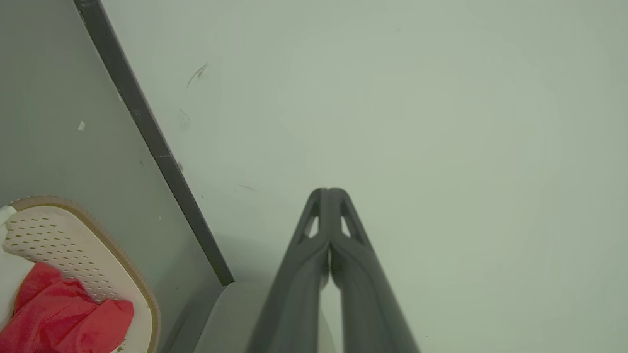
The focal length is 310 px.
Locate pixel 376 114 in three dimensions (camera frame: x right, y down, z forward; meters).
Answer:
(0.072, -0.071, 0.345)

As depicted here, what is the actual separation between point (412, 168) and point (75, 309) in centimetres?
41.5

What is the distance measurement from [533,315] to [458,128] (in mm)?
333

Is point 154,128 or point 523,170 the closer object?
point 523,170

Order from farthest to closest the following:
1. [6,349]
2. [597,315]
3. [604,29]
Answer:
[597,315] → [6,349] → [604,29]

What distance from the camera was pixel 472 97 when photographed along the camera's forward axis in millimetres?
308

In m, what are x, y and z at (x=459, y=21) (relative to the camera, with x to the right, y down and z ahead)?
(0.140, -0.150, 0.275)

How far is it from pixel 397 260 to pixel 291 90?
0.932ft

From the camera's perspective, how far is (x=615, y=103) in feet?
0.904

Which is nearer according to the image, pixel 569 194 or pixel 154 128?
pixel 569 194

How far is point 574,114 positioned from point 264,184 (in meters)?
0.375

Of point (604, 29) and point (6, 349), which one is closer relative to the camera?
point (604, 29)

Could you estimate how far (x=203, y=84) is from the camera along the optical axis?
0.377 metres

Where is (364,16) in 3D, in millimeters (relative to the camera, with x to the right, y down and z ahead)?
(51, -161, 294)

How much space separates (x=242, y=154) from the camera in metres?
0.419

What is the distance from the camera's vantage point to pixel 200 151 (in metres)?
0.432

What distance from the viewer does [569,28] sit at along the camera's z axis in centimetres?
25.4

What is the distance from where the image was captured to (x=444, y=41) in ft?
0.944

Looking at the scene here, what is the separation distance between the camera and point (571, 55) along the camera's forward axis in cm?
26.4

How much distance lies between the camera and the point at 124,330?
386mm

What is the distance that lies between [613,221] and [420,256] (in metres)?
0.238

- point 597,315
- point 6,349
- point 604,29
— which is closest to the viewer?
point 604,29

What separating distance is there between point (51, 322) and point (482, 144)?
0.505 metres
